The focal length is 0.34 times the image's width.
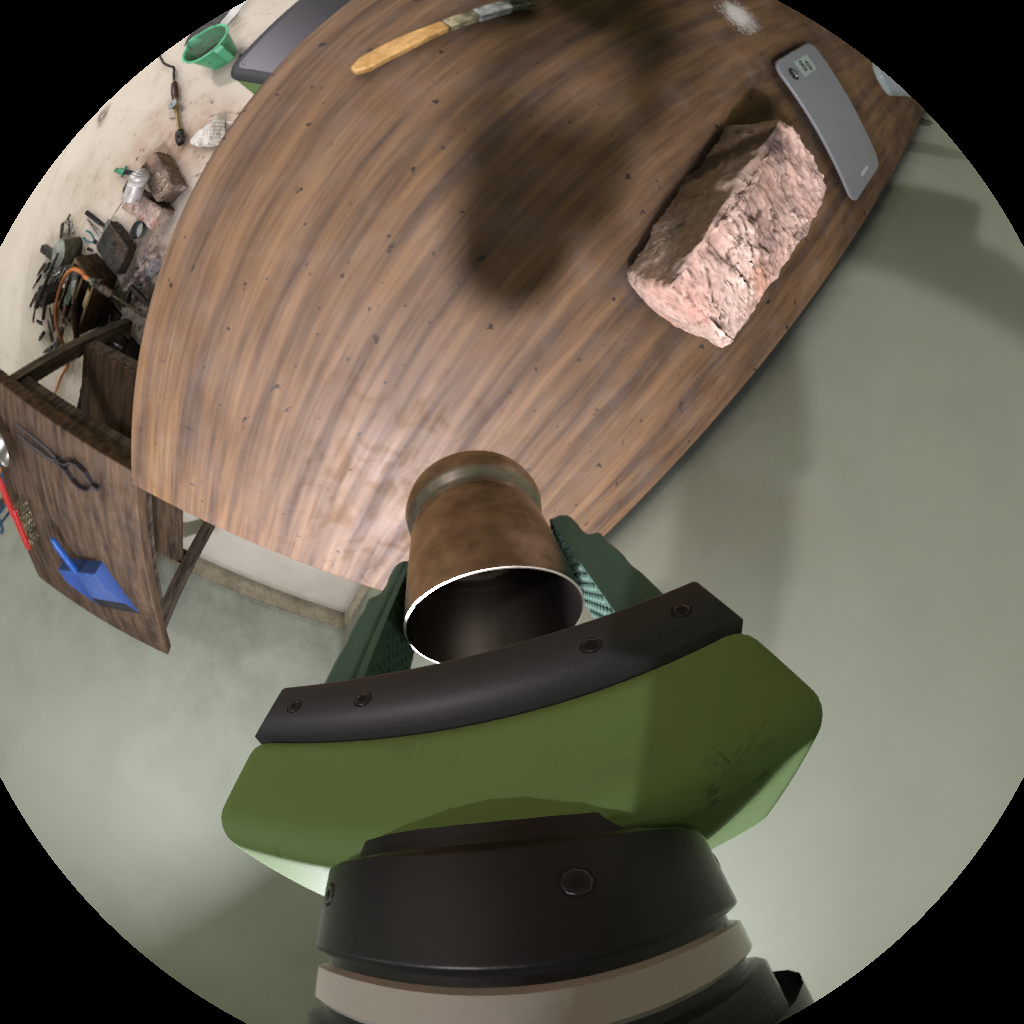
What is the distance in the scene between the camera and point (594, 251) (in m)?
0.232

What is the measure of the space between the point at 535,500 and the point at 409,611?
8.9 cm

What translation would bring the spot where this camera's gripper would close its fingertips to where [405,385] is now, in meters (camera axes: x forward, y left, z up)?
(0.096, 0.079, 0.136)

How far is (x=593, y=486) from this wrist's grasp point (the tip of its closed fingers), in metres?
0.244

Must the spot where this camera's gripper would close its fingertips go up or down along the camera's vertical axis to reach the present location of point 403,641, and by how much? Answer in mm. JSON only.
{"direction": "down", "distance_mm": 26}

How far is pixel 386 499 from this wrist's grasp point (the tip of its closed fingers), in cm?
20.7

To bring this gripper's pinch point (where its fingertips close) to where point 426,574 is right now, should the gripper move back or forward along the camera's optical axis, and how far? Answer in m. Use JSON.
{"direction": "back", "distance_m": 0.063}

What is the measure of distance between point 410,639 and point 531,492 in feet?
0.303

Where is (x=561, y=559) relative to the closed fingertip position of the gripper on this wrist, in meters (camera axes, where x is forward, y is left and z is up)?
(-0.050, -0.033, 0.007)

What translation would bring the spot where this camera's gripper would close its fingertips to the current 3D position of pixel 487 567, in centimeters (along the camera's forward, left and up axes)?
(-7.1, -0.6, 0.7)

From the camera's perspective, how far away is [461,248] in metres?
0.216

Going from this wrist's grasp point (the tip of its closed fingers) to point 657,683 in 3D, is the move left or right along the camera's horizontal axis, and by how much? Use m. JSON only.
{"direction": "right", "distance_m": 0.038}

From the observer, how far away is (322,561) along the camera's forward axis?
38.2cm

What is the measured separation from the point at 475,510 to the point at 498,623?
0.235 ft

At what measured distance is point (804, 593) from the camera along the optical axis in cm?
23.2

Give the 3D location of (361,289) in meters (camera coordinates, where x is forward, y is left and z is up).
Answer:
(0.219, 0.119, 0.176)

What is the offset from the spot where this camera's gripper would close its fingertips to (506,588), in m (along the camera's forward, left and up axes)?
(0.008, -0.011, -0.017)

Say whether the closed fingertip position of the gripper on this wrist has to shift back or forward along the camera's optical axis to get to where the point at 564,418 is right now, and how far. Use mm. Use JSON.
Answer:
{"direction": "forward", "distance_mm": 149}

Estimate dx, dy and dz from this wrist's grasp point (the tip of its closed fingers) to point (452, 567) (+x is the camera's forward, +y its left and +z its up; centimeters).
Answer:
(-6.8, 0.6, 0.7)

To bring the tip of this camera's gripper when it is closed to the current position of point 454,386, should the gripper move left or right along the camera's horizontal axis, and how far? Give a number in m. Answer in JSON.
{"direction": "left", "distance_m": 0.037}
